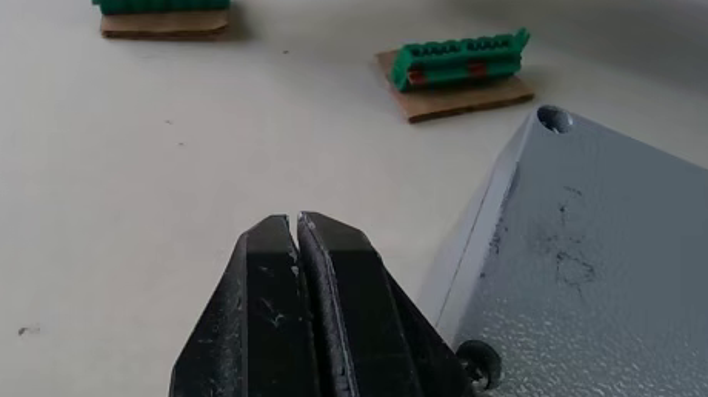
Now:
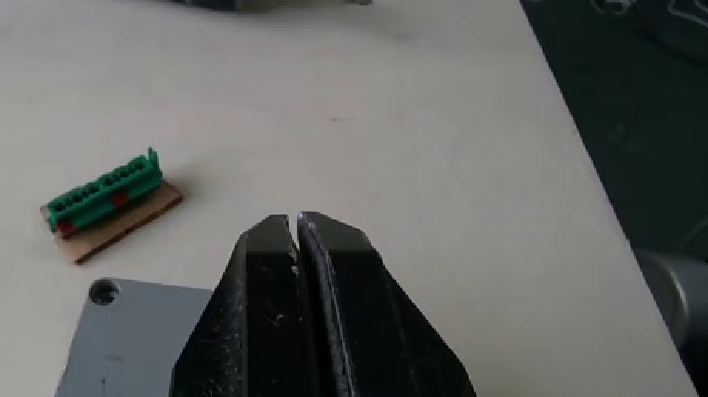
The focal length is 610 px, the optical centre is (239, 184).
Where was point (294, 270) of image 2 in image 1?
on the gripper
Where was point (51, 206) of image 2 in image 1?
[408, 49]
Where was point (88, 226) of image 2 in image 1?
[436, 87]
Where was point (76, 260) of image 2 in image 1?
[410, 118]
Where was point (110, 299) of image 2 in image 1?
[559, 129]
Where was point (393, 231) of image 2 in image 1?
out of view
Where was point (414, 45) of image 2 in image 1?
out of view
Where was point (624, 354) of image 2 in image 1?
out of view
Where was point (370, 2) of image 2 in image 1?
out of view
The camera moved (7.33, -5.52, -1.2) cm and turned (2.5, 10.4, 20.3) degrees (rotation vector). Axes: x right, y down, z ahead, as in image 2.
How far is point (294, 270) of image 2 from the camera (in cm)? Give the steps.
In image 1: it moves with the camera, so can't triangulate
Depth ≈ 7.4 cm
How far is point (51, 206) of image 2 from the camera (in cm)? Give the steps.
In image 1: (408, 49)
Lens distortion: small
With the camera's turn undone = (408, 49) rotated by (-2.5, -10.4, -20.3) degrees = (244, 50)
Parallax in x = 244 - 51 = 193 px
Pixels from centre = 244 - 239 = 5 px
Depth = (focal length × move right - pixels from centre × move ahead) / parallax = (610 × 7.33 - 5 × (-1.2)) / 193 = (4471.3 - (-6)) / 193 = 4477.3 / 193 = 23.2 cm
